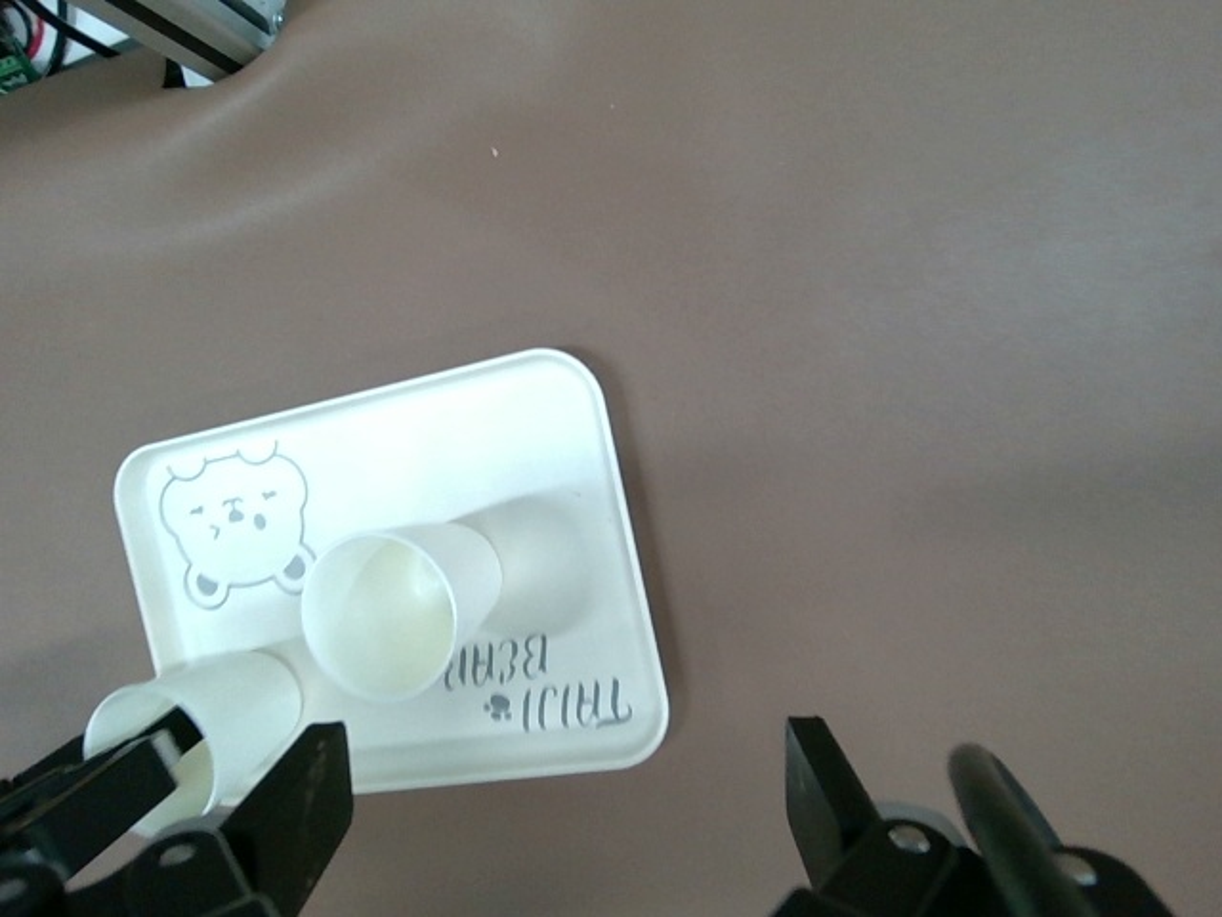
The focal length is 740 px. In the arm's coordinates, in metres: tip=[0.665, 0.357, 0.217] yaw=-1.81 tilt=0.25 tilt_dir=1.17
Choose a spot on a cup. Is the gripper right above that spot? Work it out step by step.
Cup: at (396, 597)
Going straight down, the gripper lands at: (696, 546)
Offset right in the picture: about -0.162 m
Offset up in the picture: about -0.031 m
Picture right, in the arm's axes = (cos(yaw), sin(yaw)) = (cos(-1.81), sin(-1.81)) = (-0.237, -0.972)
Picture up, in the arm's axes = (-sin(yaw), cos(yaw)) = (0.972, -0.237)
Move = offset right * picture right + offset up * picture up = -0.162 * (-0.237, -0.972) + (-0.031) * (0.972, -0.237) = (0.008, 0.165) m
Goal = tip + move = (0.665, 0.357) + (0.008, 0.165) = (0.673, 0.522) m
Distance to move = sqrt(0.008^2 + 0.165^2) = 0.165 m
Lined up (within 0.02 m)? 0.165 >= 0.02, so no
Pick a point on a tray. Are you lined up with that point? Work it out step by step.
Tray: at (499, 447)
Going straight down, the gripper lands at: (696, 546)
Offset right in the picture: about -0.104 m
Offset up in the picture: about 0.050 m
Picture right, in the arm's axes = (cos(yaw), sin(yaw)) = (cos(-1.81), sin(-1.81)) = (-0.237, -0.972)
Picture up, in the arm's axes = (-sin(yaw), cos(yaw)) = (0.972, -0.237)
Move = offset right * picture right + offset up * picture up = -0.104 * (-0.237, -0.972) + 0.050 * (0.972, -0.237) = (0.073, 0.089) m
Goal = tip + move = (0.665, 0.357) + (0.073, 0.089) = (0.738, 0.446) m
Distance to move = sqrt(0.073^2 + 0.089^2) = 0.115 m
Lined up (within 0.02 m)? 0.115 >= 0.02, so no
